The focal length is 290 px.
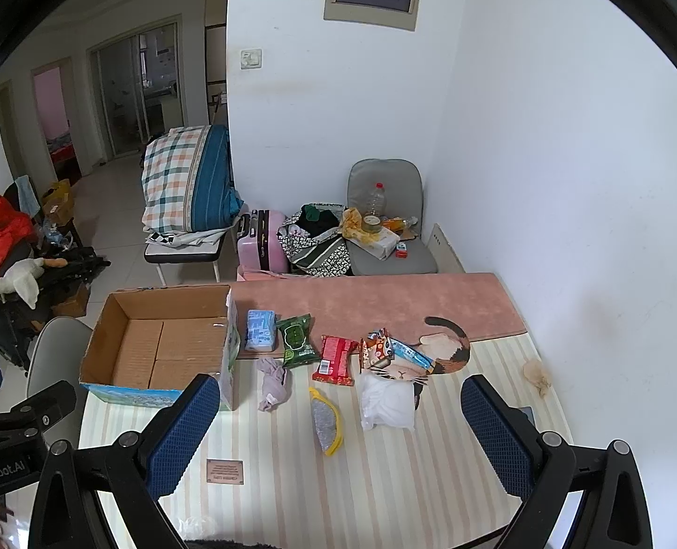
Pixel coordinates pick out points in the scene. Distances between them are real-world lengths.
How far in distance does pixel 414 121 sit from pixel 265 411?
1306 millimetres

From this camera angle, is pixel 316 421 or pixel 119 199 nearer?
pixel 316 421

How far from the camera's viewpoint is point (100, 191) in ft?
8.444

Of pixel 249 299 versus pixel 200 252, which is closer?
pixel 249 299

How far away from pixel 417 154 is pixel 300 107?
60.6 cm

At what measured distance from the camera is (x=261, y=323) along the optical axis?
0.633 meters

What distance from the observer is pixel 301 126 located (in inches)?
46.72

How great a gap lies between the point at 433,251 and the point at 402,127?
62.1cm

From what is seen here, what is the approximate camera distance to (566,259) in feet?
1.855

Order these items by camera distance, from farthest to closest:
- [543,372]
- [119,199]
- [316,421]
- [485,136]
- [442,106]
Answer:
1. [119,199]
2. [442,106]
3. [485,136]
4. [543,372]
5. [316,421]

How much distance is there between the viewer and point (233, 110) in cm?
108.0

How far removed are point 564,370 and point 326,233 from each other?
1.147 meters

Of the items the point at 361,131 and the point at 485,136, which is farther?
the point at 361,131

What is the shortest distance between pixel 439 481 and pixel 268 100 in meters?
1.421

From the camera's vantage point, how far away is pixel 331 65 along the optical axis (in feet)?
3.252

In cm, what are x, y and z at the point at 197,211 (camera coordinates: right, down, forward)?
(-66.4, -30.5, 123.3)

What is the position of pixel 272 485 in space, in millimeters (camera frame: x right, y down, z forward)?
(-122, 378, 410)

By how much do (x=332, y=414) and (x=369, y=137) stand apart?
119.4 centimetres

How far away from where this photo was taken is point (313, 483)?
16.60 inches

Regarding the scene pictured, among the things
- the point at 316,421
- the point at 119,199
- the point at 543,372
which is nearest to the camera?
the point at 316,421

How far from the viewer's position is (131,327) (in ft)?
1.982

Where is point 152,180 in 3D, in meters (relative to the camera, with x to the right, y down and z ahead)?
(-0.937, -0.490, 1.190)

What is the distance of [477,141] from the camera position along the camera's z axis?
36.35 inches
